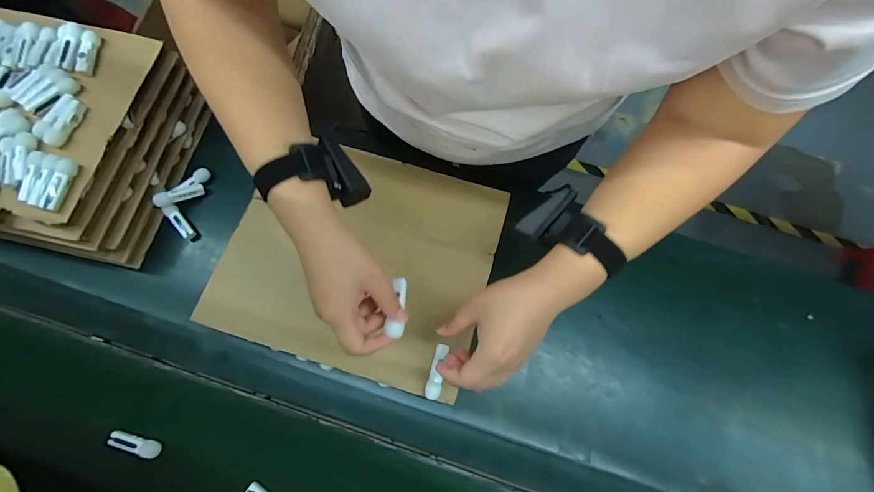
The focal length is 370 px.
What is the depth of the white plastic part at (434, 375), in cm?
45.3
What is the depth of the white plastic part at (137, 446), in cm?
47.6
